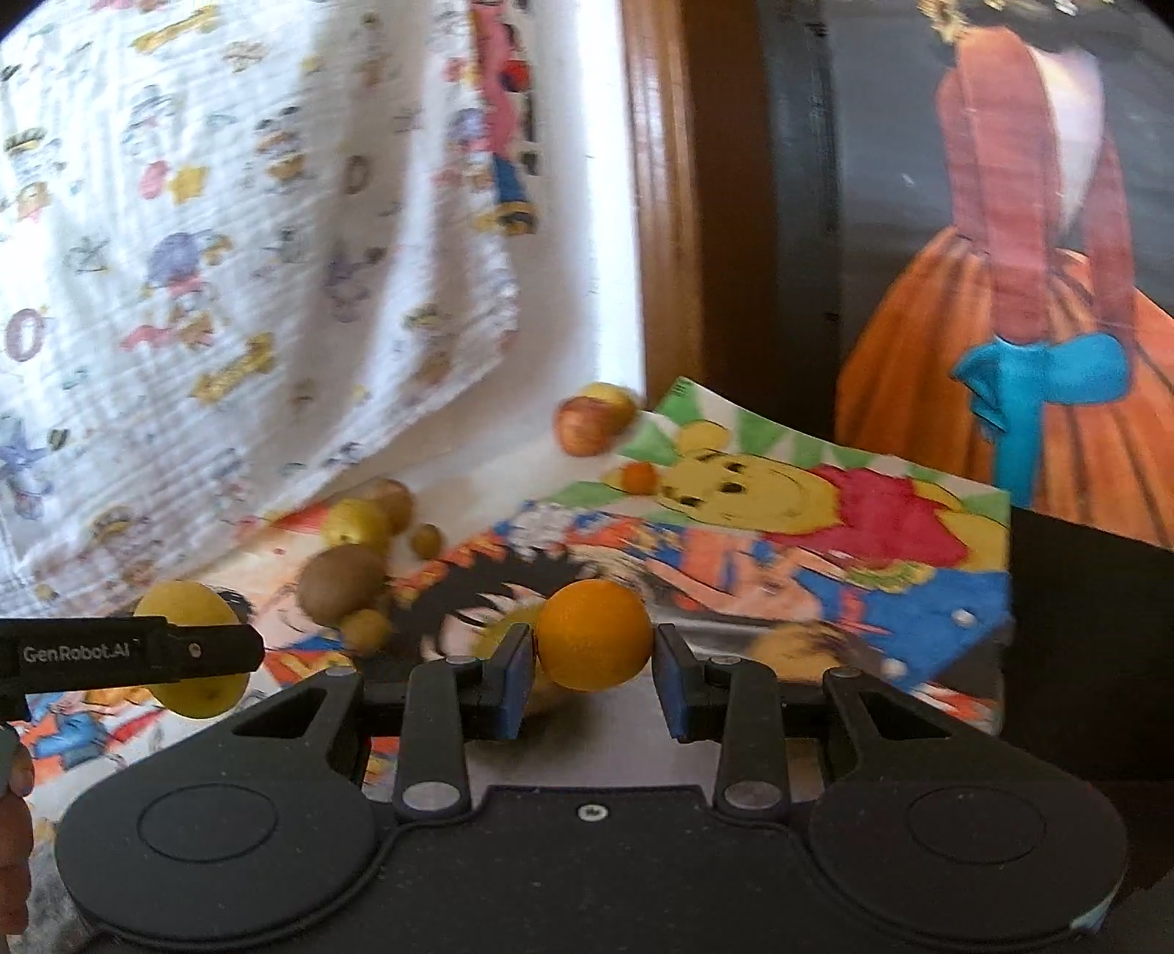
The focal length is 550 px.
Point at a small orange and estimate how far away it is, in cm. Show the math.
Position in the image: (595, 635)
Opposite edges: (586, 579), (603, 690)
Apparent span = √((603 - 586)² + (690 - 579)²) = 112 px
True span ≈ 2.9 cm
Depth = focal length × true span / apparent span = 550 × 2.9 / 112 = 14.2 cm
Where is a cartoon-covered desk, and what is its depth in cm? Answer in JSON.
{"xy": [808, 558], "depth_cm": 32.2}
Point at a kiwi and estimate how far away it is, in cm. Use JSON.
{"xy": [342, 580], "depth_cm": 31.0}
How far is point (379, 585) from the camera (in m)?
0.33
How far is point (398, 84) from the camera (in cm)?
34.9
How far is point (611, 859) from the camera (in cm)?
4.7
